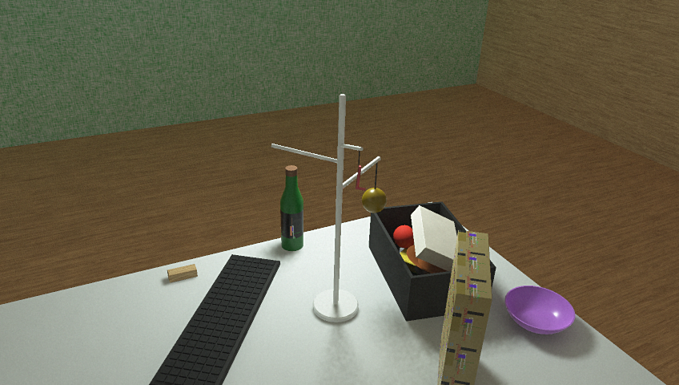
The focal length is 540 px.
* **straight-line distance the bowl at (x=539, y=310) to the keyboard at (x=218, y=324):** 2.4 feet
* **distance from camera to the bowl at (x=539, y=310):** 4.1 feet
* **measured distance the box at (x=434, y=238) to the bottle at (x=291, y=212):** 1.2 feet
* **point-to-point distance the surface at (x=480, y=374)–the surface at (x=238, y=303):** 1.8 feet
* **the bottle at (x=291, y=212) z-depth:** 4.5 feet
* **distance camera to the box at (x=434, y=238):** 4.0 feet
